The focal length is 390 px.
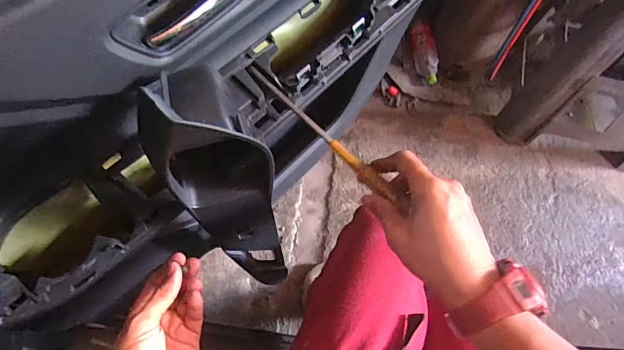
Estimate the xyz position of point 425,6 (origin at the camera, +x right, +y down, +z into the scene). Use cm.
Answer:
(40.6, -60.1, 140.8)

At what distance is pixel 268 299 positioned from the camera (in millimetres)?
1142

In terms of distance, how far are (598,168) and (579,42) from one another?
50.5cm

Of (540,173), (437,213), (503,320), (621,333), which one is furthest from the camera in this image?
(540,173)

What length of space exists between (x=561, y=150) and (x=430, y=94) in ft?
1.61

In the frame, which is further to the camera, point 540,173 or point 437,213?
point 540,173

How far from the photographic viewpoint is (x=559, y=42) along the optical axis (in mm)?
1172

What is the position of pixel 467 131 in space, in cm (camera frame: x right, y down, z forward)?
(56.9, -16.0, 144.0)

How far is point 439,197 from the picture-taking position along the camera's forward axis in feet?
1.14

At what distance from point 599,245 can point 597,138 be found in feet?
1.19

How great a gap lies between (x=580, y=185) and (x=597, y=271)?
288mm

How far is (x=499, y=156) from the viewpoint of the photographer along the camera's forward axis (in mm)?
1368

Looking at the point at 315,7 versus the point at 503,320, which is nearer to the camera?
the point at 503,320

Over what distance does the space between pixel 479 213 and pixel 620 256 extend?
1.454ft

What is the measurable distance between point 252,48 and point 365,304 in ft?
1.11

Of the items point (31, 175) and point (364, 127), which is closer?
point (31, 175)

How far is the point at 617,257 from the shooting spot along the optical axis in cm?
124.8

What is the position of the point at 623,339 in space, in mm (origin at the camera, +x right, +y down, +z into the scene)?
(901, 478, 1142)

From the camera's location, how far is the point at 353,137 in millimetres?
1365

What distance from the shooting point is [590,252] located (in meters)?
1.24

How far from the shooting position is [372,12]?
0.49 meters

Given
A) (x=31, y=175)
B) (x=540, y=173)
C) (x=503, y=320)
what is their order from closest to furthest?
1. (x=503, y=320)
2. (x=31, y=175)
3. (x=540, y=173)

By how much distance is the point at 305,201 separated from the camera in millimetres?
1286
